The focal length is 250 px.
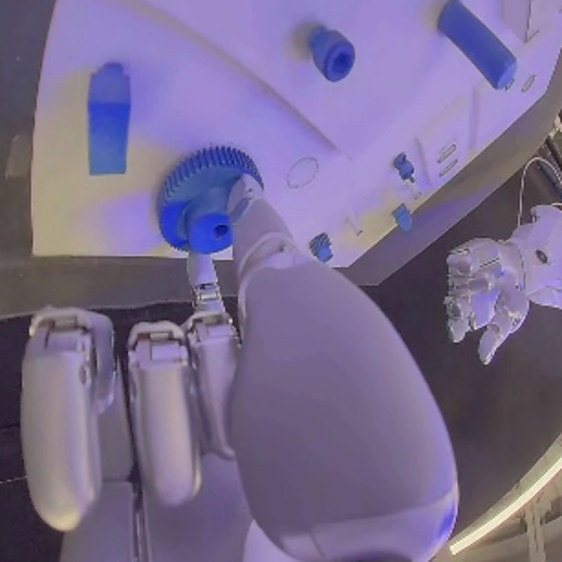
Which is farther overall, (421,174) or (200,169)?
(421,174)

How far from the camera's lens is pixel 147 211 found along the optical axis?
0.393ft

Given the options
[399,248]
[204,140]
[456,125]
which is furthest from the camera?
[399,248]

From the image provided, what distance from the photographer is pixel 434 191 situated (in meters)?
0.30

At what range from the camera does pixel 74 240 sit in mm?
104

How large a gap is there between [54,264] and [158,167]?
85 millimetres

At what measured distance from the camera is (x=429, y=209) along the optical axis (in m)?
0.36

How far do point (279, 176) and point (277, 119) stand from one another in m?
0.04

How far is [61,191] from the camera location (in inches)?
3.20

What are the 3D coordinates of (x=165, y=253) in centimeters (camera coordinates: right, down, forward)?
(-7.8, -1.6, 15.6)

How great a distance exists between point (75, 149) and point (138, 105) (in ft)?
0.10

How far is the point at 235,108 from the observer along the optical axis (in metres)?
0.10

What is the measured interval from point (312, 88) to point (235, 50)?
3.8 cm

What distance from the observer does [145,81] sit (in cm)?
7.1

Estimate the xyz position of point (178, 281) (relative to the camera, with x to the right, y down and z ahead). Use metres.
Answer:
(-0.084, -0.001, 0.192)

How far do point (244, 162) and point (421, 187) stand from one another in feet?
0.80

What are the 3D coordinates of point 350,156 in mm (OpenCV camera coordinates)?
(43, -62, 143)

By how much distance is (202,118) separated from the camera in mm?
95

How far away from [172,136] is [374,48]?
3.65 inches

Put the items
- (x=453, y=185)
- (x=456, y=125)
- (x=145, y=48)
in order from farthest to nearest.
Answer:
(x=453, y=185) > (x=456, y=125) > (x=145, y=48)

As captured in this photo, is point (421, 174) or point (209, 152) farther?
point (421, 174)

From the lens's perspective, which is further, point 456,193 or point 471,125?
point 456,193

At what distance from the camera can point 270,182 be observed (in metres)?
0.15
